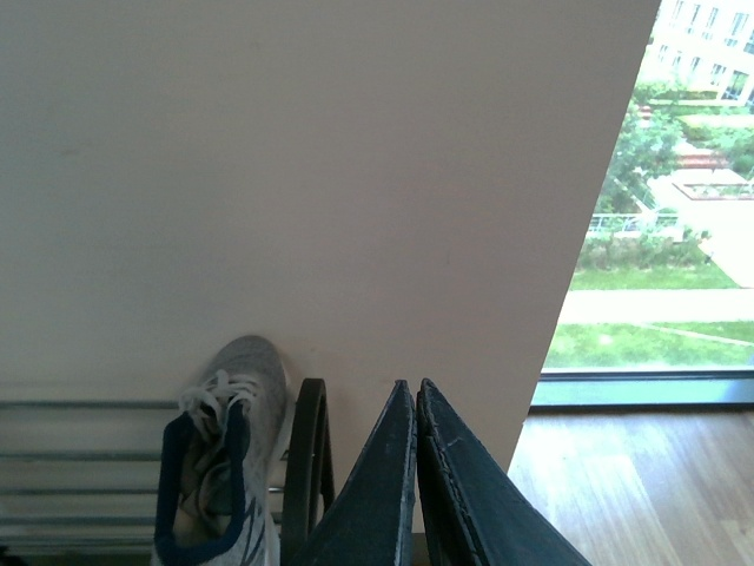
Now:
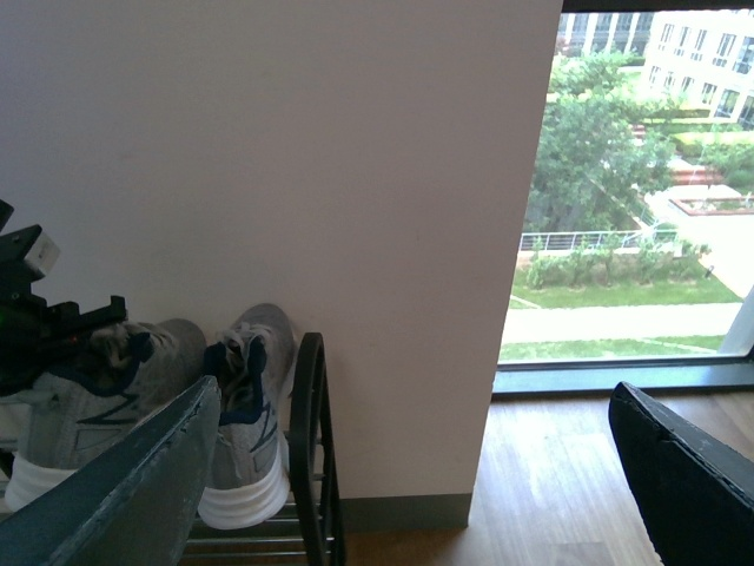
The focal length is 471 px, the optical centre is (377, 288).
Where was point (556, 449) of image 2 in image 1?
[576, 472]
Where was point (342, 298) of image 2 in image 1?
[349, 329]
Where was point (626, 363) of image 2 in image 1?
[650, 375]
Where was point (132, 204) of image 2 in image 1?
[80, 211]
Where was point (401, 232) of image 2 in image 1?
[426, 252]
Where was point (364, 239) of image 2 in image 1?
[379, 260]
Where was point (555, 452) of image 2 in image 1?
[574, 475]
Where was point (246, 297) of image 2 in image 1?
[230, 326]
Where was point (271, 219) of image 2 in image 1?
[261, 233]
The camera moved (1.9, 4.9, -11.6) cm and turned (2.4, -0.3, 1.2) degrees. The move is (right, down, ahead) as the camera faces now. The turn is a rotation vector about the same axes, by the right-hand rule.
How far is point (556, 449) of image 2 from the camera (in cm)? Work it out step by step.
In image 1: (576, 472)
Lens distortion: small
Without the rotation = (576, 472) rotated by (-2.4, 0.3, -1.2) degrees = (587, 491)
Disparity in y = 491 - 449 = 42 px
Pixels from centre = 491 - 288 = 203 px
Depth = (focal length * move down - pixels from centre * move ahead) / disparity = (471 * 4.9 - 203 * (-11.6)) / 42 = (2307.9 - (-2354.8)) / 42 = 4662.7 / 42 = 111.0 cm
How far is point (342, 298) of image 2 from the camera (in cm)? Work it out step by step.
In image 1: (349, 329)
Lens distortion: small
Without the rotation = (349, 329) rotated by (-2.4, 0.3, -1.2) degrees = (352, 350)
Disparity in y = 350 - 298 = 52 px
Pixels from centre = 350 - 288 = 62 px
Depth = (focal length * move down - pixels from centre * move ahead) / disparity = (471 * 4.9 - 62 * (-11.6)) / 52 = (2307.9 - (-719.2)) / 52 = 3027.1 / 52 = 58.2 cm
